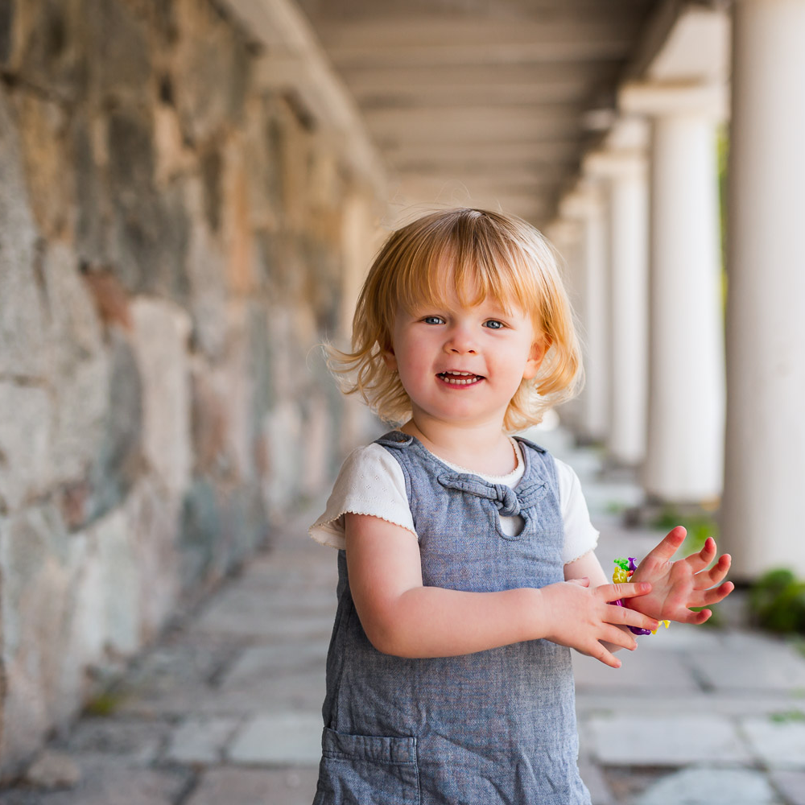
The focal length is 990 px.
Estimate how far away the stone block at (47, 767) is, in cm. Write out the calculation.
Opposite edges: (21, 775), (81, 775)
Real size ≈ 14.3 cm
Apparent size = 81 − 21 = 60 px
Distance = focal length × real size ÷ apparent size = 990 × 14.3 ÷ 60 = 235.9 cm
